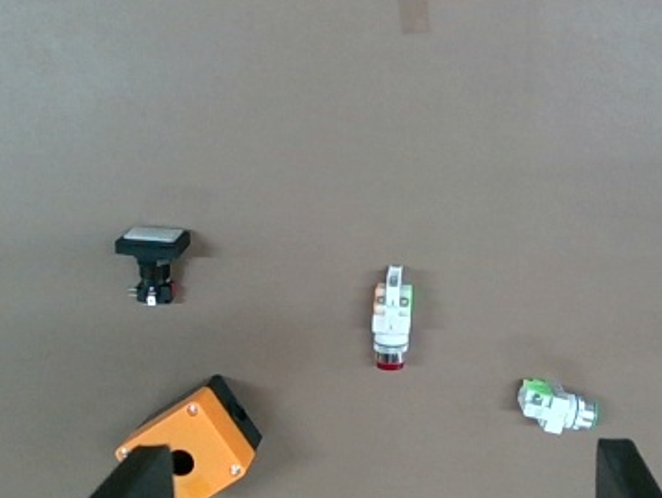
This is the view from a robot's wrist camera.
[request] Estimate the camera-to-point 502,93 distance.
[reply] 572 mm
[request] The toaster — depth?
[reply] This image doesn't seem to have a toaster in it.
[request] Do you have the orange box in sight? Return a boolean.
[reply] true
